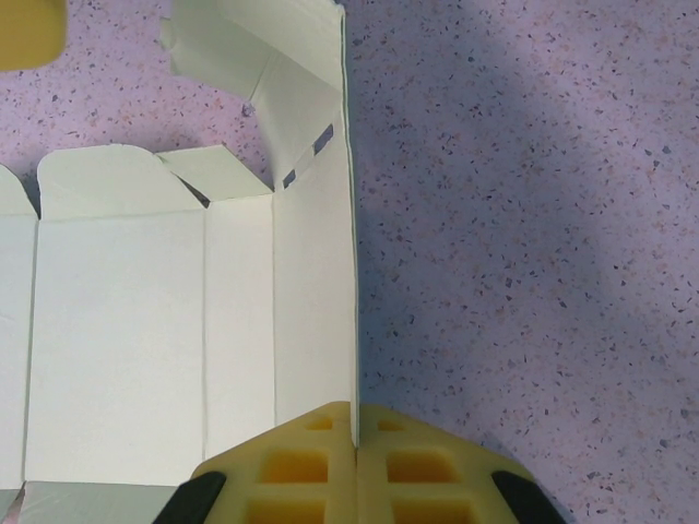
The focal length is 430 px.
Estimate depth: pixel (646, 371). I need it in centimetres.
20.4 centimetres.

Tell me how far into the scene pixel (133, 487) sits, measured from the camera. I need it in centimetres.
20.9 centimetres.

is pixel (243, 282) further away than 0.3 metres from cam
No.

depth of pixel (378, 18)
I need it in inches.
9.3 inches.

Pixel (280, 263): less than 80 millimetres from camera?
No.

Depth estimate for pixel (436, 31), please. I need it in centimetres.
23.3 centimetres.

